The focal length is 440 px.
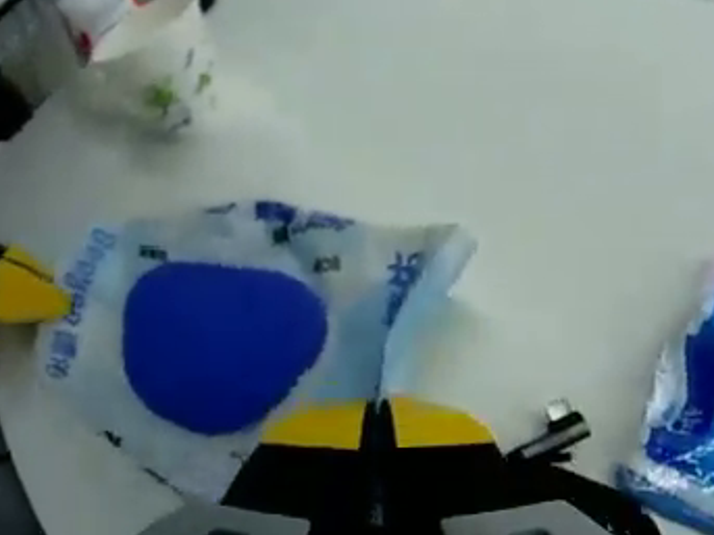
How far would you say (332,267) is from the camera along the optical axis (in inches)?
6.96

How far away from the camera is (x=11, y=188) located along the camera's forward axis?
0.315 meters

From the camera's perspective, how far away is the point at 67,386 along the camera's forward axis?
18.4cm

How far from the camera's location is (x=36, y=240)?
0.864ft

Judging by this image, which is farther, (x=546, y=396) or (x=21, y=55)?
(x=21, y=55)

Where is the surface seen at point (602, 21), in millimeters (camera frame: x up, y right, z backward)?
(160, 168, -232)

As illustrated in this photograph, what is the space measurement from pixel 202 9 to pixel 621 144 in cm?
39.1

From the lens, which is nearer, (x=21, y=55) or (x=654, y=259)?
(x=654, y=259)

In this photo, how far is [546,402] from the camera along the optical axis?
14.4cm

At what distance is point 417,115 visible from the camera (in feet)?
0.743

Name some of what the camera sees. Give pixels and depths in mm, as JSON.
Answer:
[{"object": "cup", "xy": [155, 59], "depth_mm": 203}]

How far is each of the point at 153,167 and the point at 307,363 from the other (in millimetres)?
182

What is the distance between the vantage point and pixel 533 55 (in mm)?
230

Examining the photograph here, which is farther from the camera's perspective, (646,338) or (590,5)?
(590,5)

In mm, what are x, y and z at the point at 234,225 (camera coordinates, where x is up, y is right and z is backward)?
(19, -58, -203)

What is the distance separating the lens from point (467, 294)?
0.564 ft

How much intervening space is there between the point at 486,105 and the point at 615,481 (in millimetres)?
191

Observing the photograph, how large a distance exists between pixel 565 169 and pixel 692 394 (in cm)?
11.8
